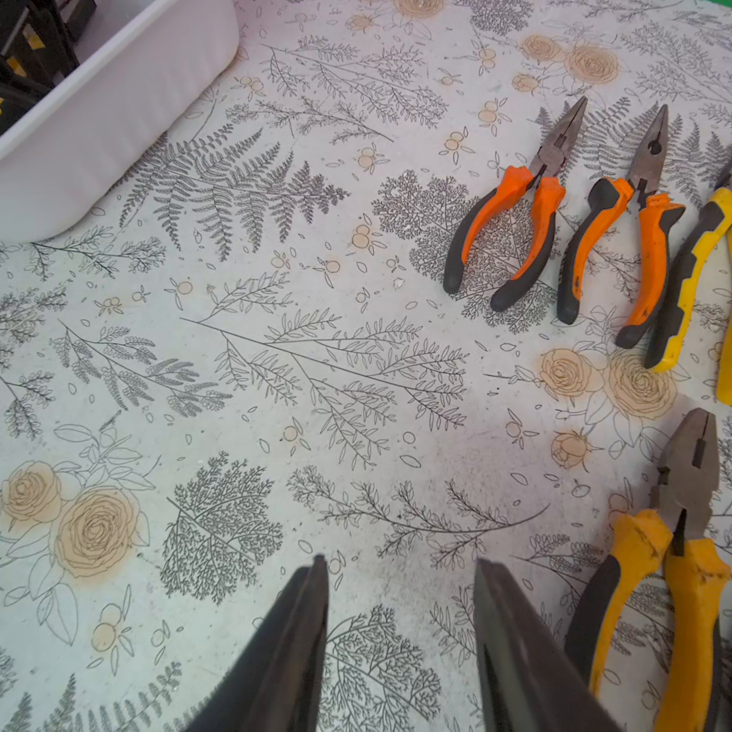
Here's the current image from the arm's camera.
[INFO] fingertips to the white plastic storage box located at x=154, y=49: left by 14.7 cm / up by 13.3 cm / forward by 23.6 cm
[INFO] axial distance tip to the yellow-handled pliers located at x=662, y=535: 7.0 cm
[INFO] the yellow-handled pliers located at x=662, y=535 left/right of gripper: right
